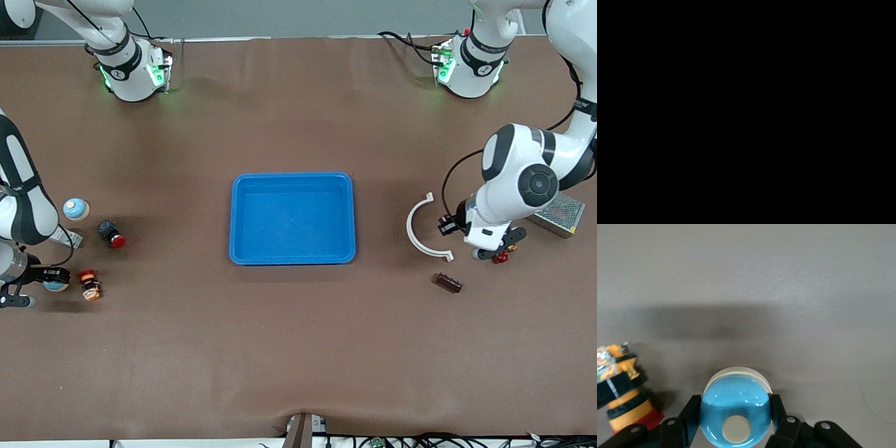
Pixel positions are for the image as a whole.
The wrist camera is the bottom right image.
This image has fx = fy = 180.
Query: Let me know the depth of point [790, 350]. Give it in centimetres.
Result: Around 15.6 centimetres
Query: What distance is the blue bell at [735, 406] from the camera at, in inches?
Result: Around 5.0 inches
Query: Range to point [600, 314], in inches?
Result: Around 5.9 inches
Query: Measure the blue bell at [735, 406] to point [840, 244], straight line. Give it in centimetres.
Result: Around 14.9 centimetres
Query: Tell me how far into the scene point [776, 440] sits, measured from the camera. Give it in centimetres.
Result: Around 8.8 centimetres
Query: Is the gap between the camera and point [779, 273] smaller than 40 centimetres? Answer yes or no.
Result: Yes
